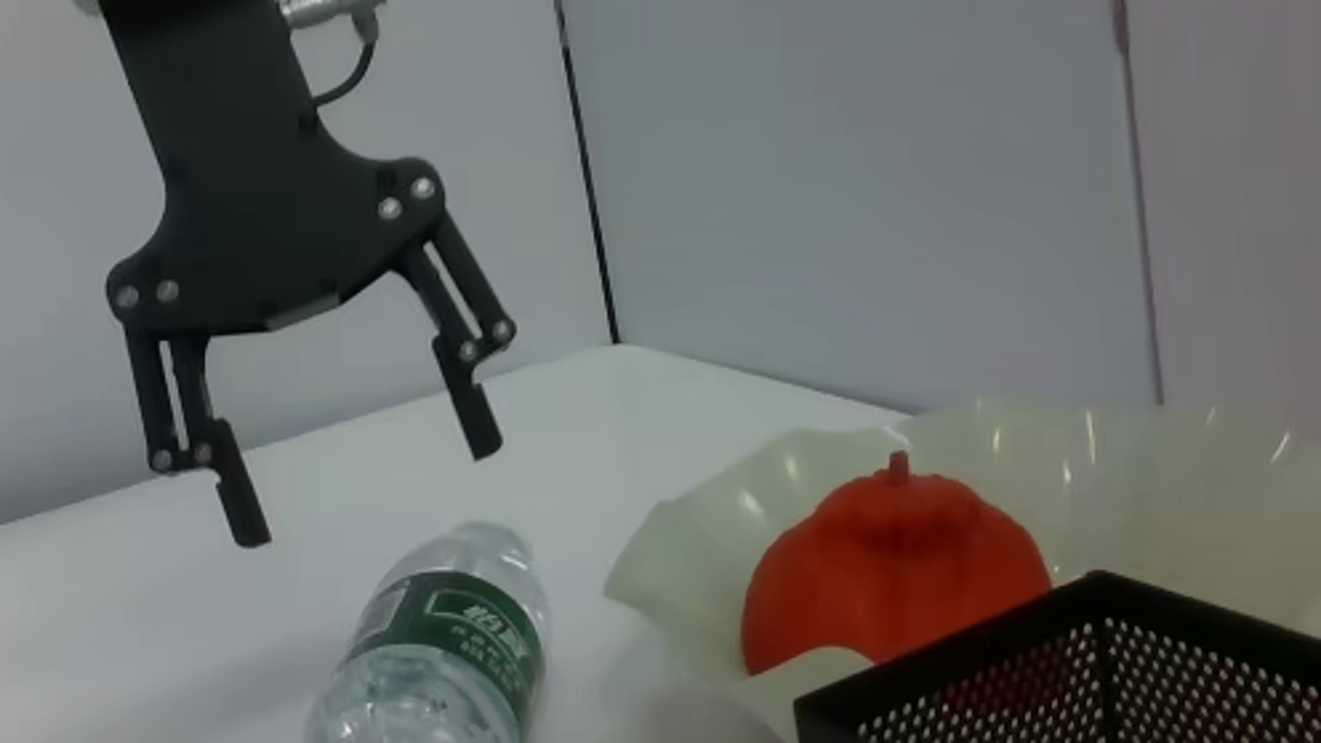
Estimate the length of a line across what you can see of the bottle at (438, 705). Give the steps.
Physical span ≈ 5.8 cm
Endpoints: (322, 688), (530, 719)
Span in the image = √((530 − 322)² + (719 − 688)²) = 210 px
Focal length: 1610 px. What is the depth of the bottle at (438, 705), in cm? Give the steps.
Depth = focal length × physical span / span in the image = 1610 × 5.8 / 210 = 44.5 cm
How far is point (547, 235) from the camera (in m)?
0.969
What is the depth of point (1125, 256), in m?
0.620
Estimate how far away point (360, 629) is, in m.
0.480
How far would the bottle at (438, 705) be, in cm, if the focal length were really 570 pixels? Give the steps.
Depth = focal length × physical span / span in the image = 570 × 5.8 / 210 = 15.7 cm
